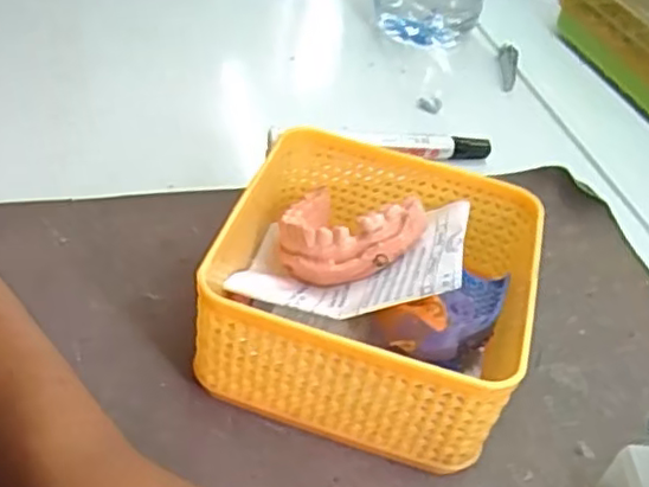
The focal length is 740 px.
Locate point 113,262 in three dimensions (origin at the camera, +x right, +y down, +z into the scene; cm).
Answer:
(-10.8, 1.0, 37.5)

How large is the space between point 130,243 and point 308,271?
0.10 metres

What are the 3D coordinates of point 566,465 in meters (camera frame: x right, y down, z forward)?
(0.106, 0.097, 0.326)

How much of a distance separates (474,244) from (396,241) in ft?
0.22

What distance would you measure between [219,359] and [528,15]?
21.93 inches

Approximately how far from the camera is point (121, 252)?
381 millimetres

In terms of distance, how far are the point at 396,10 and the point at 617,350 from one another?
356 mm

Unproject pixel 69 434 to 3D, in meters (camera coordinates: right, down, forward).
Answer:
(-0.070, 0.053, 0.200)

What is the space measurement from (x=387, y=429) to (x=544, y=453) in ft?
0.26

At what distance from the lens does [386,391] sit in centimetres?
28.4

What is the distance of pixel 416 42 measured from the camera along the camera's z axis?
24.06 inches

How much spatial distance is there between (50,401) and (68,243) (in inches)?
7.23

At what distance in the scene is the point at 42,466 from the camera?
19.2 cm

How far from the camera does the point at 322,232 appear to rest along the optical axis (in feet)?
1.11

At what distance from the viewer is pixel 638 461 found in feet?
0.97

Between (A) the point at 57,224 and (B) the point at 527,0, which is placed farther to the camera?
(B) the point at 527,0

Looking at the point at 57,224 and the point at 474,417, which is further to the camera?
the point at 57,224

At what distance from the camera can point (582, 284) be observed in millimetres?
417

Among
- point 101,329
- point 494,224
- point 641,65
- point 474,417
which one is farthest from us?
point 641,65

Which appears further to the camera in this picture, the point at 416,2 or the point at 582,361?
the point at 416,2

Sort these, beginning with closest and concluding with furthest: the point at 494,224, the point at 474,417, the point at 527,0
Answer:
1. the point at 474,417
2. the point at 494,224
3. the point at 527,0

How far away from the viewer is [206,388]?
12.47 inches

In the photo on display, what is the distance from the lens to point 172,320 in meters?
0.35
